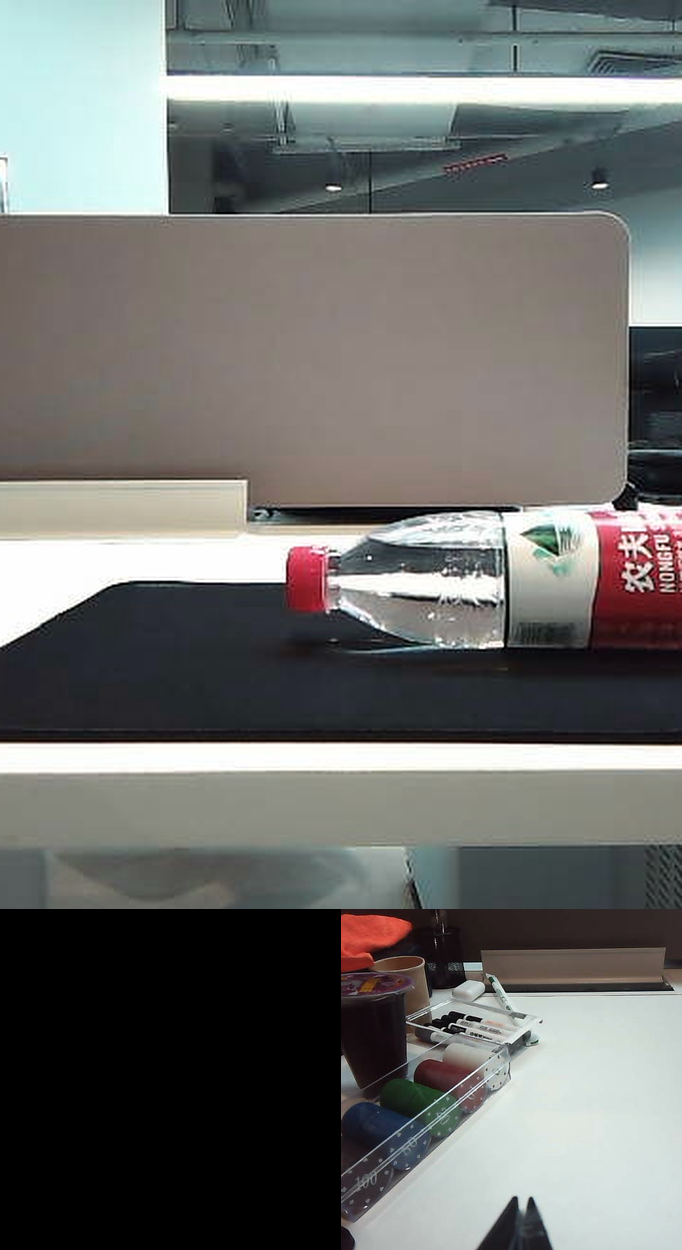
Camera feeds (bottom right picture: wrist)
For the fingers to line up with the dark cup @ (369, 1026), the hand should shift 16.0 centimetres left.
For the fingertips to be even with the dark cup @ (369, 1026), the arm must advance 21.6 centimetres.
